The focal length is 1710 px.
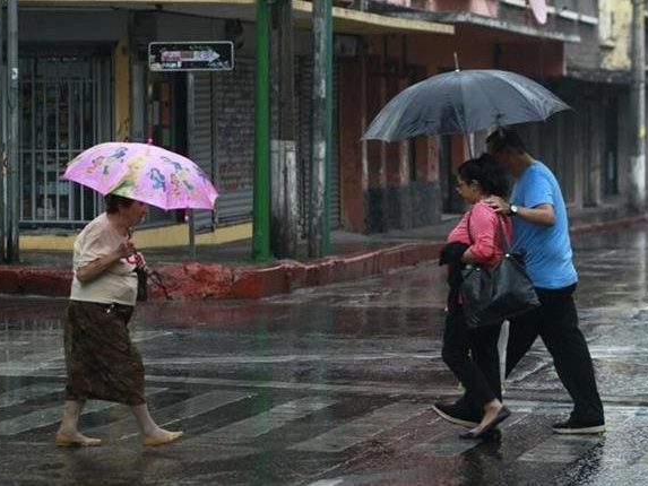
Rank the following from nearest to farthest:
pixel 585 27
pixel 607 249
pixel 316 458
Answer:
pixel 316 458, pixel 607 249, pixel 585 27

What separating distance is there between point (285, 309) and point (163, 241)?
5502mm

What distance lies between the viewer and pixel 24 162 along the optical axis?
2183 centimetres

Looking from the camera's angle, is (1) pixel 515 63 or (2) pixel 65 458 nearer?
(2) pixel 65 458

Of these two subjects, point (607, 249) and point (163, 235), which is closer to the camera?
point (163, 235)

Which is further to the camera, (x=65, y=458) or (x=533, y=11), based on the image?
(x=533, y=11)

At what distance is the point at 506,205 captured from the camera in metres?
9.29

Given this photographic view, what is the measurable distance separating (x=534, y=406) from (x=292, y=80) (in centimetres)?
981

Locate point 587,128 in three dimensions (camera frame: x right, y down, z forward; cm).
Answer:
(650, -283, 4202)

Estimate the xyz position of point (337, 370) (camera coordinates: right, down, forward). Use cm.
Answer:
(10, 93, 1247)

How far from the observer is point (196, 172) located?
9.34m

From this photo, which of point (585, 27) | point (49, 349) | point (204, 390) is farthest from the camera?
point (585, 27)

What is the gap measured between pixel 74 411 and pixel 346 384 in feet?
9.43

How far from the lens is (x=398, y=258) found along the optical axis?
22627 mm

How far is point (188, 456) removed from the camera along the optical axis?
9.13 m

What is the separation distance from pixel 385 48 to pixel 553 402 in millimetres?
17855

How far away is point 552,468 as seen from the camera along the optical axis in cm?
871

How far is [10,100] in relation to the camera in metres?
18.3

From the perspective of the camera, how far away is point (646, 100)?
50006 millimetres

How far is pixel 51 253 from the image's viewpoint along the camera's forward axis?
2082cm

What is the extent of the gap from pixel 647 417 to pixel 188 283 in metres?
8.36

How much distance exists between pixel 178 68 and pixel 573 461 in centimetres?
1119

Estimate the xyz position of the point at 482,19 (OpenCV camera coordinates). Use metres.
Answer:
(2.57, -3.62, 27.65)
